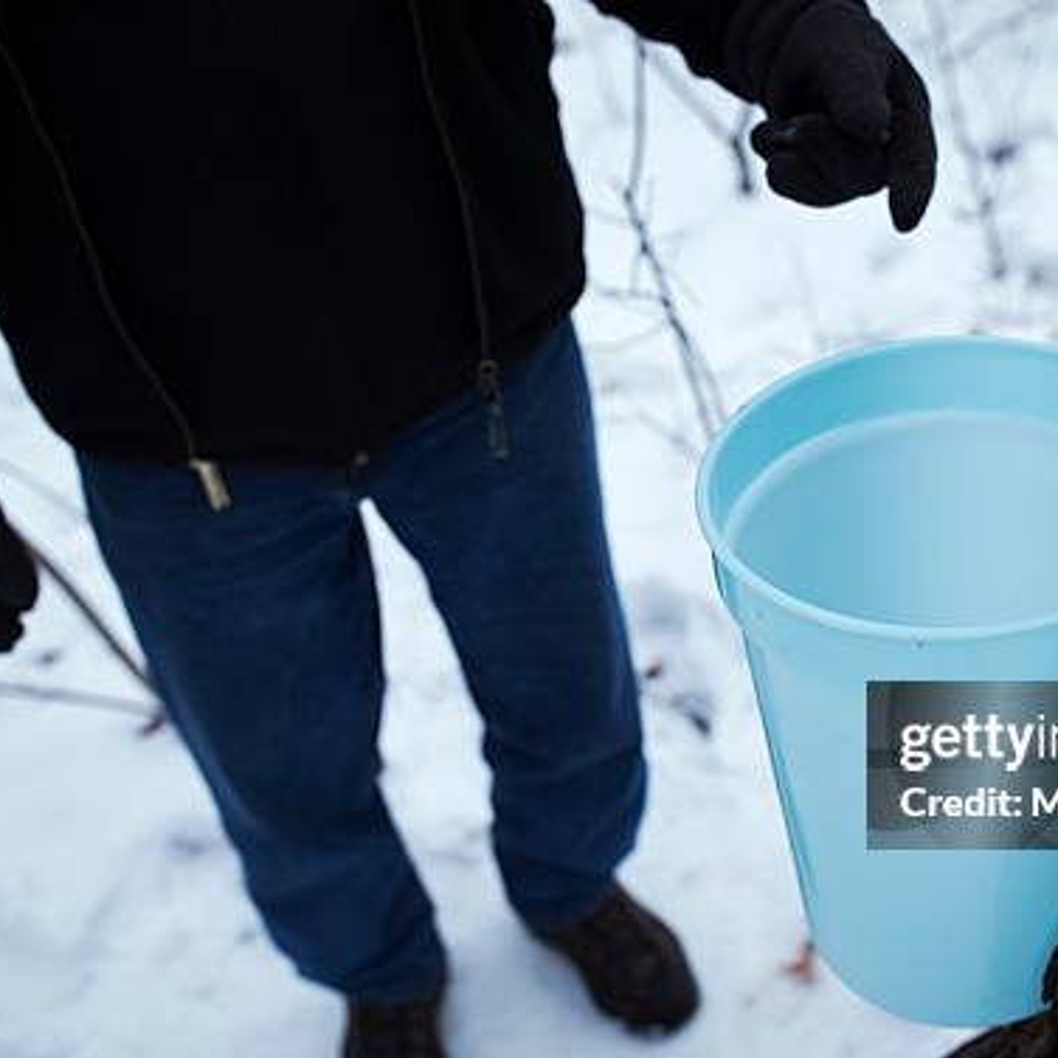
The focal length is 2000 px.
### Do you know how wide the brown boot at (x=631, y=966) is?
A. 0.05 m
B. 0.02 m
C. 0.10 m
C.

### How far does the brown boot at (x=631, y=966) lie from the point of view of this shot?
A. 1.89 m
B. 7.58 m
C. 3.79 m
D. 15.18 m
A.

### how big is the zipper pull at (x=493, y=409) lengthwise
A. 0.08 m
B. 0.05 m
A.

### Which one is farther, camera-wise: the bucket rim at (x=944, y=628) or the zipper pull at (x=493, y=409)?
A. the bucket rim
B. the zipper pull
B.

